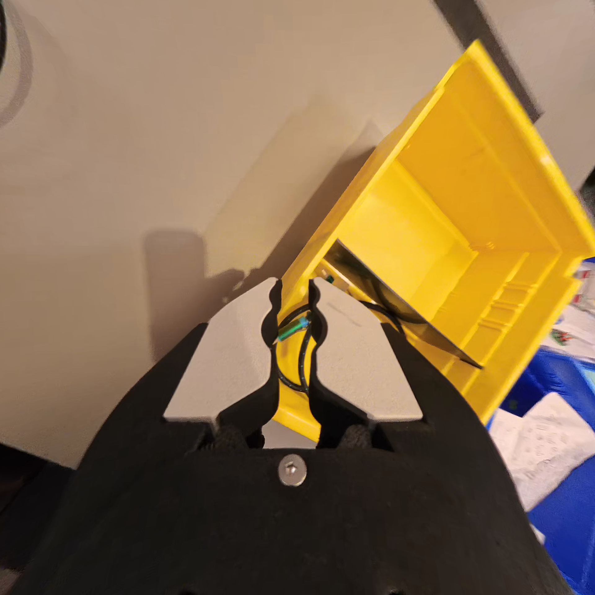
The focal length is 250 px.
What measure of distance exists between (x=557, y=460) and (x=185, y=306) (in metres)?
0.558

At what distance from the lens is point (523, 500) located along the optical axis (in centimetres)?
39.1

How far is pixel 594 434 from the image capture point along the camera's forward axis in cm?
34.8

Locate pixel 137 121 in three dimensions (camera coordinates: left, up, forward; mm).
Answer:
(130, 143, 204)

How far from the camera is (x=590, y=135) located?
337 mm

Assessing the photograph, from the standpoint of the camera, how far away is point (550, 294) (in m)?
0.227

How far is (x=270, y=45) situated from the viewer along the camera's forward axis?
0.221m

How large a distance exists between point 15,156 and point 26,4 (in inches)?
4.09

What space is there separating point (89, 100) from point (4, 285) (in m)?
0.159

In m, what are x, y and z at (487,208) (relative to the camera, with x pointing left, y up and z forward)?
(-0.188, 0.088, 0.247)

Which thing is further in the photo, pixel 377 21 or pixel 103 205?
pixel 377 21

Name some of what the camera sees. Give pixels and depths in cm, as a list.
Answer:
- yellow bin [451, 161]: 22.5 cm
- blue bin [554, 379]: 32.6 cm

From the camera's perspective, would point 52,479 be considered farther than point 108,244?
Yes

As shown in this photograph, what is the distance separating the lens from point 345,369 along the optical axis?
7.6 centimetres

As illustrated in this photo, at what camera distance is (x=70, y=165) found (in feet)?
0.645

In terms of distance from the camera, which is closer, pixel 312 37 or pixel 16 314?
pixel 16 314

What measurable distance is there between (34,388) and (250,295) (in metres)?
0.238

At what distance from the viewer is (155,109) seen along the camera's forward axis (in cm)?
20.6
